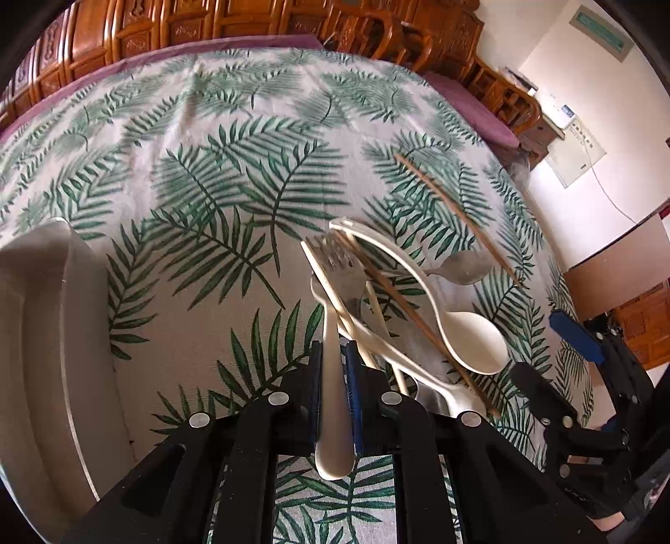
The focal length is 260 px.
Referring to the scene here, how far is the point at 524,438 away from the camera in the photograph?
16.9cm

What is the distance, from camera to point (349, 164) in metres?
0.231

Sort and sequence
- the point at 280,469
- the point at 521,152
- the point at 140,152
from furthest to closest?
the point at 521,152 > the point at 140,152 > the point at 280,469

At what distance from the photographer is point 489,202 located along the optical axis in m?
0.286

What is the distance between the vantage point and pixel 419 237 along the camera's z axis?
0.715 feet

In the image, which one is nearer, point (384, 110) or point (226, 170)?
point (226, 170)

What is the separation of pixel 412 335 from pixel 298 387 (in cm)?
11.4

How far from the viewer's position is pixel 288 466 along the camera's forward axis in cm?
12.4

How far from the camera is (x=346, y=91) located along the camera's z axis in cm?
30.3

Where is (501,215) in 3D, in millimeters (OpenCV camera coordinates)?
(223, -93, 284)

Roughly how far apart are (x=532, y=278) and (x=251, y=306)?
0.320 m

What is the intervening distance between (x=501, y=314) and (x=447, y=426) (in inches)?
7.68

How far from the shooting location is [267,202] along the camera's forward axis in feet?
0.618

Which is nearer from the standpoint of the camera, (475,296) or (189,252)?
(189,252)

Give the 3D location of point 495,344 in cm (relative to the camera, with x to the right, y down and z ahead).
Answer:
(12.6, 4.7, 17.0)

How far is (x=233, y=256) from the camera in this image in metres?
0.165
